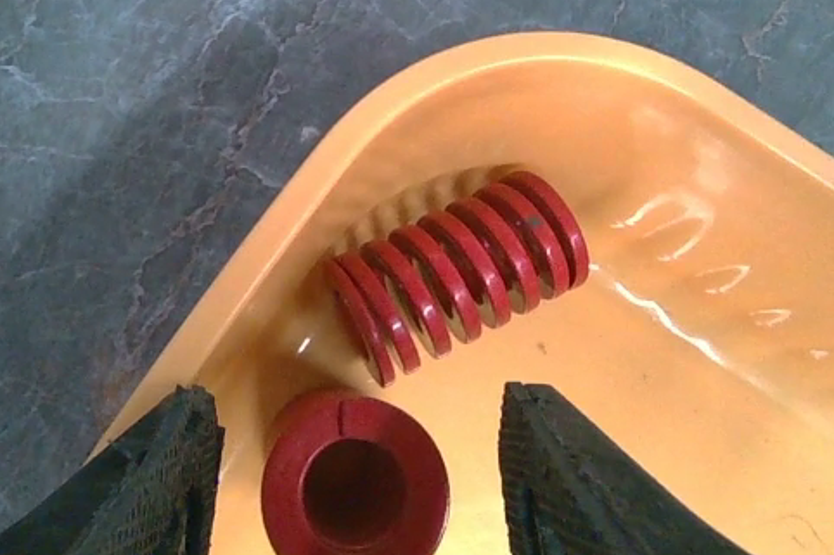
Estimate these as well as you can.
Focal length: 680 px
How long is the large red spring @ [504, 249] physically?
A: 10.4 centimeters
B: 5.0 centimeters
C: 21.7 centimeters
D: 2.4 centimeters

B

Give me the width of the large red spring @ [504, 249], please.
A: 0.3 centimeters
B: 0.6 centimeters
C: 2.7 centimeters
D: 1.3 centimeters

C

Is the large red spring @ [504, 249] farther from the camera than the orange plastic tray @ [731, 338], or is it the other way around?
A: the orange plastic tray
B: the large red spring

A

